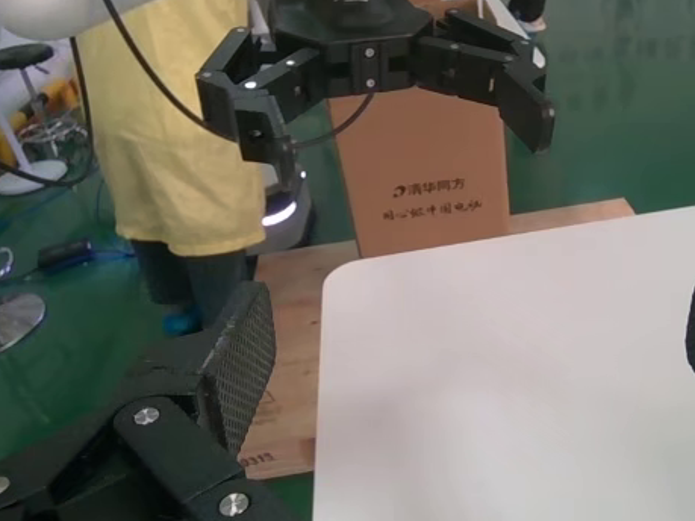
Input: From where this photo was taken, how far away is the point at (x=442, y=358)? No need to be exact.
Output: 647 mm.
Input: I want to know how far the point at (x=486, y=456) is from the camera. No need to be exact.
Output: 543 mm.
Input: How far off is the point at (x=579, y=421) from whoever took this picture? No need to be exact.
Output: 558 mm.
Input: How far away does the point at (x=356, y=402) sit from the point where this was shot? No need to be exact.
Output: 615 mm.
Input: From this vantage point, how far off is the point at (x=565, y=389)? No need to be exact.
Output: 590 mm.
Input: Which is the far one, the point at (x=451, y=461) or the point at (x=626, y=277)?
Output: The point at (x=626, y=277).
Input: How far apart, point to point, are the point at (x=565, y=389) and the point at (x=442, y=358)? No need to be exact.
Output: 123 mm.
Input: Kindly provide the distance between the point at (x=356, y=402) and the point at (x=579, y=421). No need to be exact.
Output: 202 mm.
